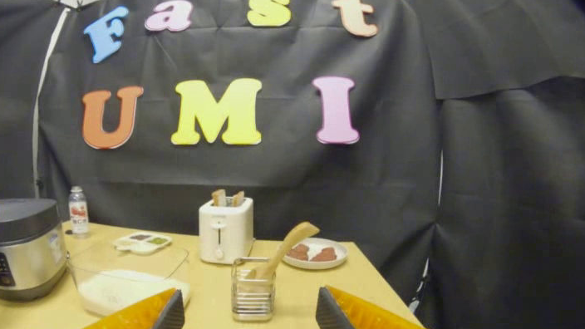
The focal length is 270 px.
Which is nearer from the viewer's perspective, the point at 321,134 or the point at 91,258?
the point at 91,258

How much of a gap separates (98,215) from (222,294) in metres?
0.812

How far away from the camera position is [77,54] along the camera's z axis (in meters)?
0.933

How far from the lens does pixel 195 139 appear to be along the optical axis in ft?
3.262

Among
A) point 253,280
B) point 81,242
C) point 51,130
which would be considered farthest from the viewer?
point 51,130

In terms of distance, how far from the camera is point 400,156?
1.026 meters

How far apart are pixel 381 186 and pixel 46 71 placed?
1.752m

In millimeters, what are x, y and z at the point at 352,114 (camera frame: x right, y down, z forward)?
(243, -226, 1023)

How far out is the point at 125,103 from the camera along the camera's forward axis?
959 mm

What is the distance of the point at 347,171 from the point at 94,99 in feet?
3.853

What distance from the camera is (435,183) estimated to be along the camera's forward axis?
1020 millimetres

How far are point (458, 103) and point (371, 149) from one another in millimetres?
462

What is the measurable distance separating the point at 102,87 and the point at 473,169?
63.63 inches

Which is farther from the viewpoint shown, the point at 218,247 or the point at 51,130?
the point at 51,130

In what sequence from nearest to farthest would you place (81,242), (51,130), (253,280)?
(253,280), (81,242), (51,130)

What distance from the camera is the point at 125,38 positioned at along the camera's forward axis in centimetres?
97.9

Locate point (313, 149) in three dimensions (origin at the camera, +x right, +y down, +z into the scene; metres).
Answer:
(0.082, -0.063, 1.009)

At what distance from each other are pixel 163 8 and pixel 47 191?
1.199m

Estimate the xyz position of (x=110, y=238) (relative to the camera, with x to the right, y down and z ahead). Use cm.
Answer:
(-61.8, 27.9, 72.0)

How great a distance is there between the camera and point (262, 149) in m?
1.009

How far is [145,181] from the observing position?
94.6cm

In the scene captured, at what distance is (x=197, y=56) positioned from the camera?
3.380 ft

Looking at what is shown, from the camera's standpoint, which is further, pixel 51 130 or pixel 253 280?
pixel 51 130
